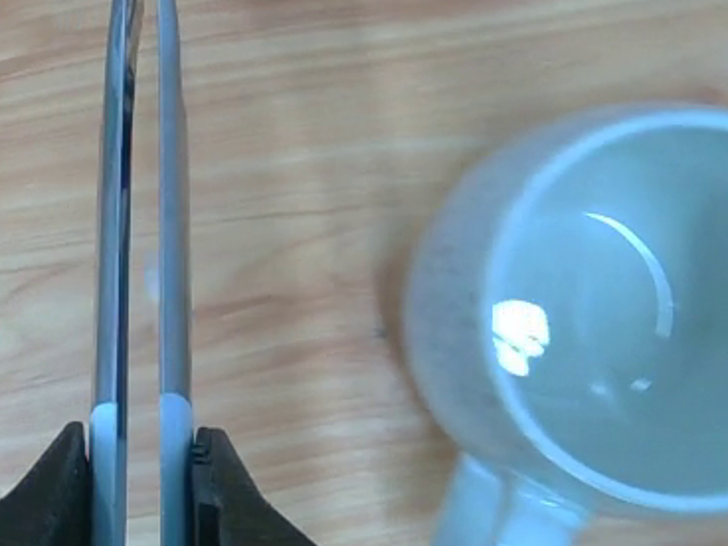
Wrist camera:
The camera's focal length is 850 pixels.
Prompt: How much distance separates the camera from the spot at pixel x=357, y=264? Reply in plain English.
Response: The spot at pixel x=357, y=264 sits about 10.3 inches away.

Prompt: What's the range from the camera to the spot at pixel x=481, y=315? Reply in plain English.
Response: It's about 6.9 inches away.

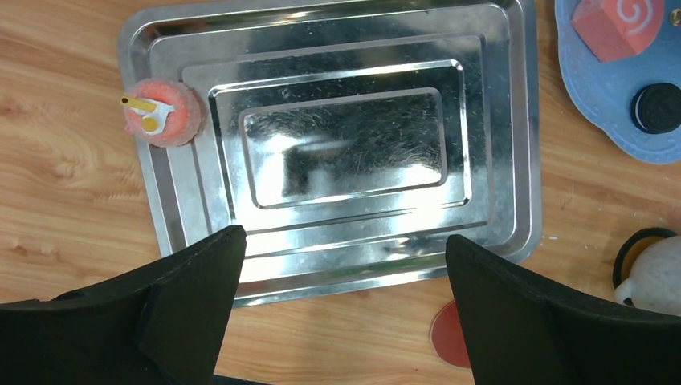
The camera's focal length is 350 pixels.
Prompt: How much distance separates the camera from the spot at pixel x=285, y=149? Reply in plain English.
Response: The spot at pixel x=285, y=149 sits about 12.0 inches away.

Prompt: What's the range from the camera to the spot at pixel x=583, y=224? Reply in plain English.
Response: It's about 13.5 inches away.

